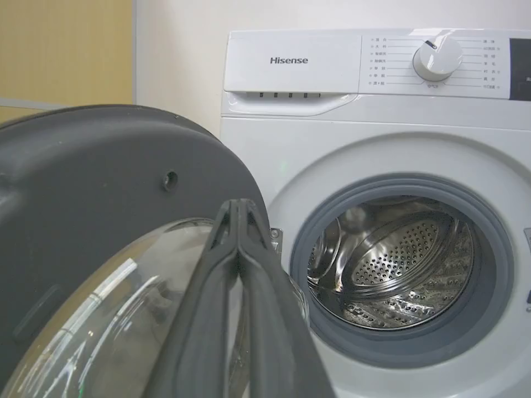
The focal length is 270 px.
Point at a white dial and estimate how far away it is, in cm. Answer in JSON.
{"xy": [436, 58], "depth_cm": 35.3}
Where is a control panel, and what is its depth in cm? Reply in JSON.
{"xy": [390, 61], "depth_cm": 37.6}
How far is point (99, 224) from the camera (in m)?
0.162
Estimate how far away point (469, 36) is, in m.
0.352
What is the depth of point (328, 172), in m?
0.420
